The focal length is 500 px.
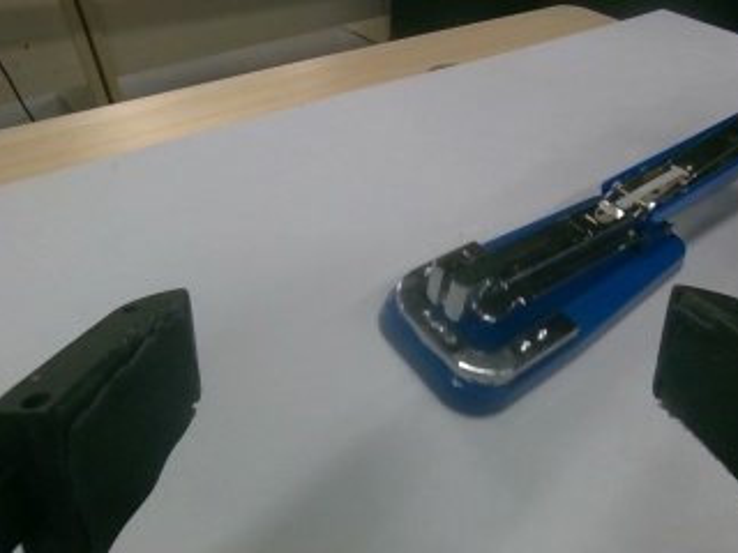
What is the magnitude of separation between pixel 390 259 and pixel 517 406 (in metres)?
0.079

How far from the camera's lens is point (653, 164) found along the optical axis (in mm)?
213

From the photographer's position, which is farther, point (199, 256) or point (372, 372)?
point (199, 256)

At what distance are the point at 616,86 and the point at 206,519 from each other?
1.184ft

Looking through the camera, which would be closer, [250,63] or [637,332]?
[637,332]

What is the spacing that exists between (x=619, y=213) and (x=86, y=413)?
0.613ft

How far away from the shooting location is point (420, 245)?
8.51 inches

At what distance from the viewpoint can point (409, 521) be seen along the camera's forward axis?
0.136 meters

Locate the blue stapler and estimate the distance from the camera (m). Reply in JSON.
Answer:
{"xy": [566, 270], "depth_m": 0.174}

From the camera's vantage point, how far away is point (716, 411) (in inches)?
3.03

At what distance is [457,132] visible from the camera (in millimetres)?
286

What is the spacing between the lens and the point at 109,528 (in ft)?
0.218

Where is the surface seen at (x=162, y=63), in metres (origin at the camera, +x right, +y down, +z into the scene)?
(-0.532, -0.551, 1.286)

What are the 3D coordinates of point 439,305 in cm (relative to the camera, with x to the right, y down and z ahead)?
(2.3, 0.9, 16.4)

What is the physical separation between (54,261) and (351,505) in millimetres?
152

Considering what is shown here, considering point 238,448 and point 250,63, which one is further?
point 250,63

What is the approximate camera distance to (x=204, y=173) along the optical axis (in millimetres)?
244

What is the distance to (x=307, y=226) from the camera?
8.70 inches
